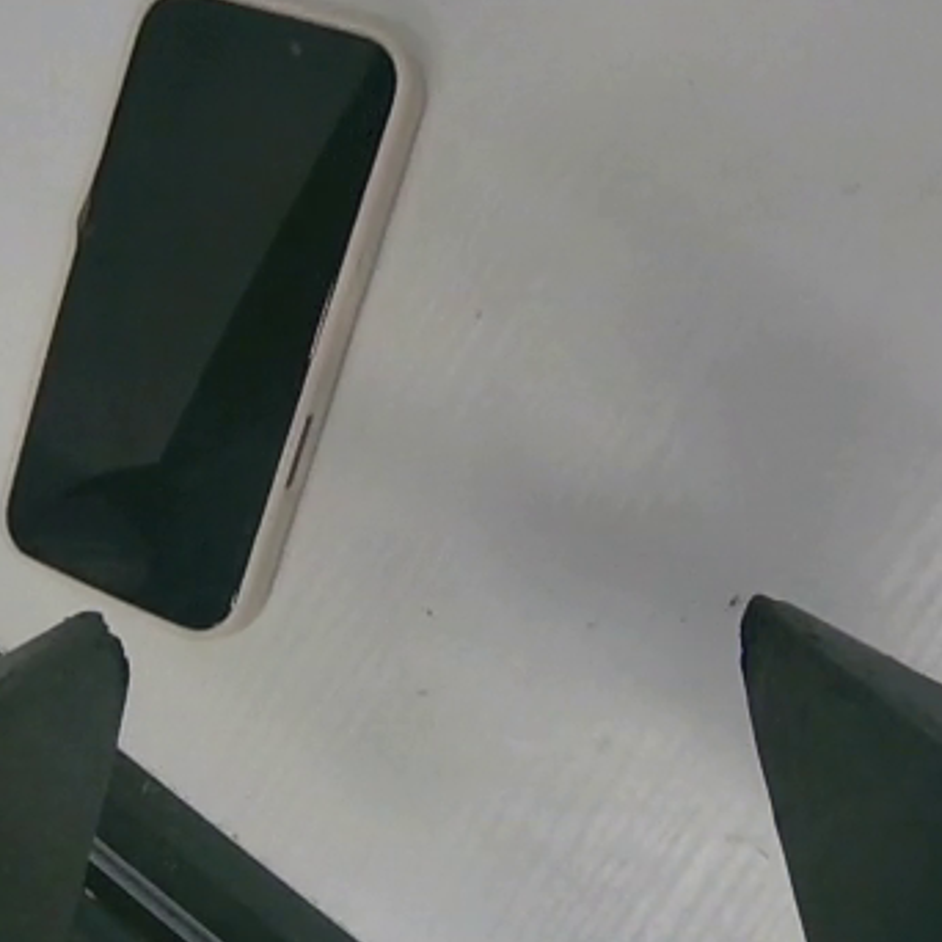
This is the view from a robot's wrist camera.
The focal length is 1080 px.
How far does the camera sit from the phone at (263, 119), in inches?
9.9 inches
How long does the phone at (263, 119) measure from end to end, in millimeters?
148 millimeters
